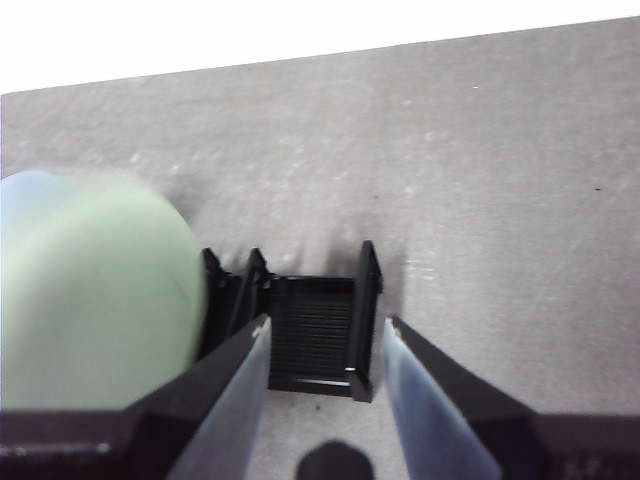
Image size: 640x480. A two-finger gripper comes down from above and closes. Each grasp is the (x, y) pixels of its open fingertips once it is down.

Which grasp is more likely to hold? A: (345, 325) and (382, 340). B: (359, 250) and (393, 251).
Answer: A

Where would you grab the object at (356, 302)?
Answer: [[345, 315], [383, 319]]

